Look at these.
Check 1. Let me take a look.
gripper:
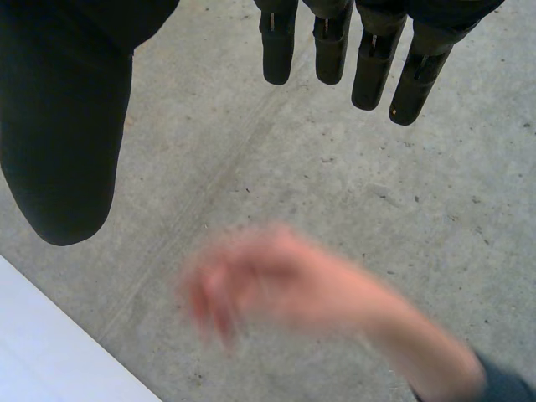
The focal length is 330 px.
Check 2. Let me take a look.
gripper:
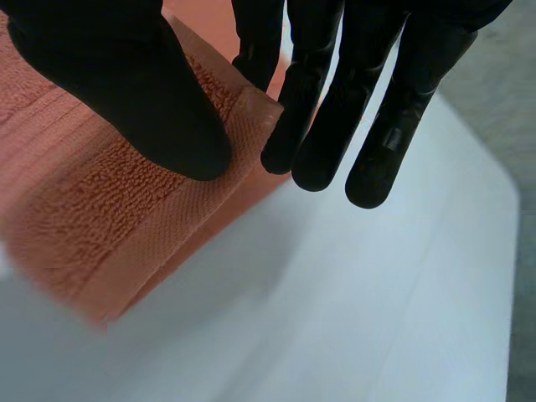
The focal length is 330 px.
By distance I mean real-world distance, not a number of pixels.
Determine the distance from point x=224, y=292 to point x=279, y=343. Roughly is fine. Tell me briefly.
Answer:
They're about 2 inches apart.
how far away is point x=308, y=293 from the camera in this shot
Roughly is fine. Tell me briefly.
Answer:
About 9 inches.
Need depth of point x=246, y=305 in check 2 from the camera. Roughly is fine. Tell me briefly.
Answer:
That's 8 inches.
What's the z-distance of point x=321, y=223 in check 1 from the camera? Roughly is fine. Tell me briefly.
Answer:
26 inches or so.
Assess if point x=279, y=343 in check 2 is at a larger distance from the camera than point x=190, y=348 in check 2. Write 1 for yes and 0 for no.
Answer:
1
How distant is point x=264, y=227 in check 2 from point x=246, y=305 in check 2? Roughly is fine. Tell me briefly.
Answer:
Around 2 inches.
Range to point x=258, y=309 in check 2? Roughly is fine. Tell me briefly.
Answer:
Somewhere near 8 inches.
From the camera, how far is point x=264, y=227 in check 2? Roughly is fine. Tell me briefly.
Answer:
Its depth is about 9 inches.
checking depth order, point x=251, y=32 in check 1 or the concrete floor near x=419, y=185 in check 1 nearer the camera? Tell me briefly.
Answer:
The concrete floor near x=419, y=185 in check 1 is in front.
